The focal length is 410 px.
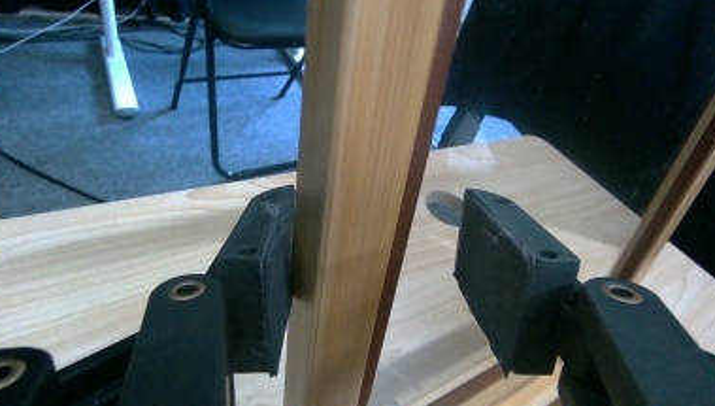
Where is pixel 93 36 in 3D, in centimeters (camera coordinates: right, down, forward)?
(-103.7, -65.2, 156.3)

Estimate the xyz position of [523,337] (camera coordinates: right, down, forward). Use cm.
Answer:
(3.2, 2.6, 7.9)

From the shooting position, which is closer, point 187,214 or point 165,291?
point 165,291

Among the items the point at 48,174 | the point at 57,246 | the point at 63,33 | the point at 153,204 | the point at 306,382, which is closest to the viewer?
the point at 306,382

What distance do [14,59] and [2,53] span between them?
0.050 meters

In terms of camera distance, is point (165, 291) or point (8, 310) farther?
point (8, 310)

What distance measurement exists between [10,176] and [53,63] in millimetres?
581

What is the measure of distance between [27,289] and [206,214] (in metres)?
0.125

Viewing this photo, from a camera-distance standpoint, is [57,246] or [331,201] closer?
[331,201]

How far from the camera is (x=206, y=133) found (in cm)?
133.0

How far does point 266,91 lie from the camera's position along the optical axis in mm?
1578

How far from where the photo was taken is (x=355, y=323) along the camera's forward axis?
0.093 meters

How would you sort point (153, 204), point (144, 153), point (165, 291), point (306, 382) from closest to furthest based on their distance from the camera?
point (165, 291), point (306, 382), point (153, 204), point (144, 153)

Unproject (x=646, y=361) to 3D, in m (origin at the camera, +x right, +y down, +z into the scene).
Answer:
(0.039, 0.022, 0.057)

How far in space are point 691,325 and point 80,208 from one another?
0.533m

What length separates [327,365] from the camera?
95mm

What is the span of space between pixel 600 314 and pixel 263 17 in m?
1.111

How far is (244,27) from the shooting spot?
3.201ft

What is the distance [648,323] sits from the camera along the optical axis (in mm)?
64

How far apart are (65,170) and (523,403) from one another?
1.253 metres

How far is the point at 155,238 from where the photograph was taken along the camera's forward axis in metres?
0.296

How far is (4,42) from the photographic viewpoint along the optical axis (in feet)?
4.605

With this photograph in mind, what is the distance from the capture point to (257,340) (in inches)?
3.07
